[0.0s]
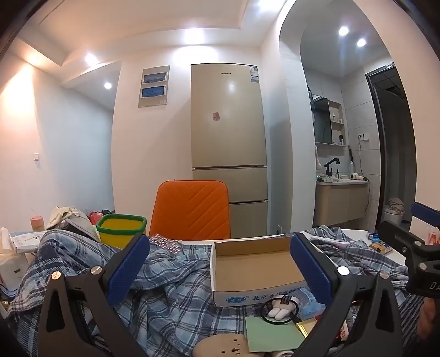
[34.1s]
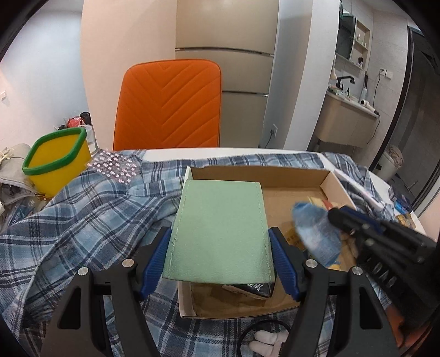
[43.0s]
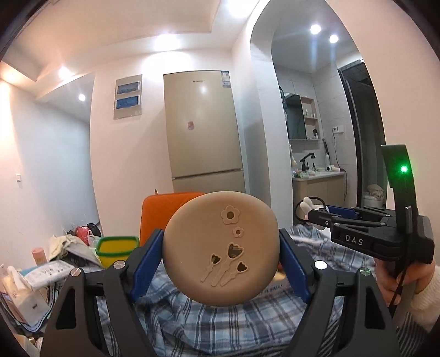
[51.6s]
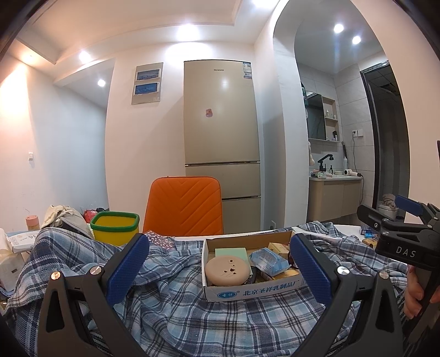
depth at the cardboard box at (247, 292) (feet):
0.8
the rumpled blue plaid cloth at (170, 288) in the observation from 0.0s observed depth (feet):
0.8
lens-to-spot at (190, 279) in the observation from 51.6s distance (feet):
1.0
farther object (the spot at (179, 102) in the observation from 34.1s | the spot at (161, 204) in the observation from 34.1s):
spot at (179, 102) in the observation from 34.1s
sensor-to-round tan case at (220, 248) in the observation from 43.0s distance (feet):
0.3
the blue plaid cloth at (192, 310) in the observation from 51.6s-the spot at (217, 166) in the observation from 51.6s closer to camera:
blue plaid cloth at (192, 310) in the observation from 51.6s
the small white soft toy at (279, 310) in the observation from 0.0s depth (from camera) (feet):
0.6
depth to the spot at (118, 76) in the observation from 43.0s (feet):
4.5
